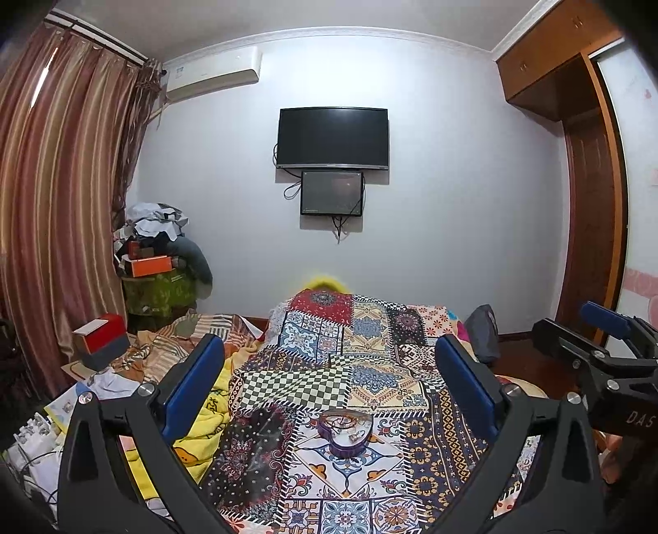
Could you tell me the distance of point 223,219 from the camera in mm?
1711

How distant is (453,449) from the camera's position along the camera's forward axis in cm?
32.8

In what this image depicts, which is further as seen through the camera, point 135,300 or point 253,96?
point 253,96

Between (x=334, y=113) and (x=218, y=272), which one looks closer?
(x=334, y=113)

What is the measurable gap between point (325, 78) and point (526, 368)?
2.650 metres

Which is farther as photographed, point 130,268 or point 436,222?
point 436,222

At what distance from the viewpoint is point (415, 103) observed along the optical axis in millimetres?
1473

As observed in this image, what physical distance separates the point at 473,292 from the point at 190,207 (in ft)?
7.424

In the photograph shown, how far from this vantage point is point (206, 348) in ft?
0.330

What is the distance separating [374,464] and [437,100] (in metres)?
2.051

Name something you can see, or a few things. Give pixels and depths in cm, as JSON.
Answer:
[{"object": "patchwork quilt", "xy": [370, 369], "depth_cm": 59.4}, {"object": "small purple heart-shaped box", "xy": [344, 431], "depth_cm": 37.2}]

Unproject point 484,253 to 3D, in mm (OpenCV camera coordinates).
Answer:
(1152, -86, 1632)

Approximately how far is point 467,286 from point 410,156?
3.374 ft

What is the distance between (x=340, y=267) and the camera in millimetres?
1728

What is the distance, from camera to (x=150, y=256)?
1326mm

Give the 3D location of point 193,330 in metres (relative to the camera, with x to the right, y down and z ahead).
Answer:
(-0.666, 0.324, 1.079)

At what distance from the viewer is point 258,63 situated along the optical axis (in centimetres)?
141.7

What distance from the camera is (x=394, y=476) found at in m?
0.285
